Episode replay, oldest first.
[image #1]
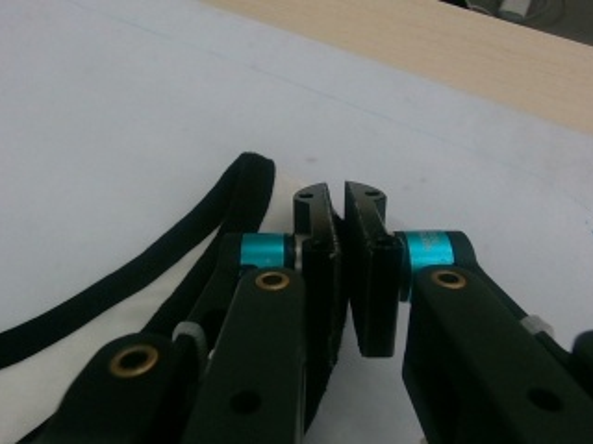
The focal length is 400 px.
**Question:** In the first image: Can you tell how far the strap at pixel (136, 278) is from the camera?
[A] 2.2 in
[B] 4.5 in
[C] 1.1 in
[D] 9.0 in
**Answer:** B

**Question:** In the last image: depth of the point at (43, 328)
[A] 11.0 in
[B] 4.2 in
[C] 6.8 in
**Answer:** B

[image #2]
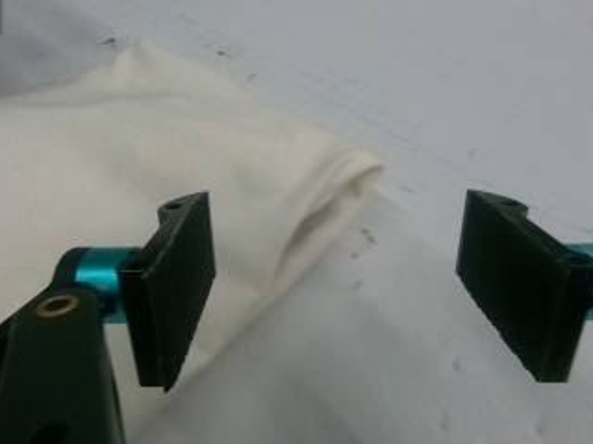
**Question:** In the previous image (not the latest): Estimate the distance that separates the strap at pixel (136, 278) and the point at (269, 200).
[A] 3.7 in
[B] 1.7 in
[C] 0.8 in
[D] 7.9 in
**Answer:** B

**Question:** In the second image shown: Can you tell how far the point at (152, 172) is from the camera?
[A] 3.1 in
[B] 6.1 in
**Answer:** B

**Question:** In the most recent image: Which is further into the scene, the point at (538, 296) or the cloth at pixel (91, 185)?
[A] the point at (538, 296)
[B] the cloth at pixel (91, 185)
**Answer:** B

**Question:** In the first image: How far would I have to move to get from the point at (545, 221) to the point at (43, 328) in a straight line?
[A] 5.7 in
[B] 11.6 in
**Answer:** A

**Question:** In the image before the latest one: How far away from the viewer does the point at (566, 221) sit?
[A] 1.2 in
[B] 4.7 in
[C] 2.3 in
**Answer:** B

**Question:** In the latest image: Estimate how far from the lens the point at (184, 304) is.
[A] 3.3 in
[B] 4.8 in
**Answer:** A

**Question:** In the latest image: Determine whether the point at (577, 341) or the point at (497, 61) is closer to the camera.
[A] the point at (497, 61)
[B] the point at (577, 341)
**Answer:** B

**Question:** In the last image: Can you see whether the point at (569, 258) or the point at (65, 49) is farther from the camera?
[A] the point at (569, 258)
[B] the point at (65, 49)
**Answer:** B

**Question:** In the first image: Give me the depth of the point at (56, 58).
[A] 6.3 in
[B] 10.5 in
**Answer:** A

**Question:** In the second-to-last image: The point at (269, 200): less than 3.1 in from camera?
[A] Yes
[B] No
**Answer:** B

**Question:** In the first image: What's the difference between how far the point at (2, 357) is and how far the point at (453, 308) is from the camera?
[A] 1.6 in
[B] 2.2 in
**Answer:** A

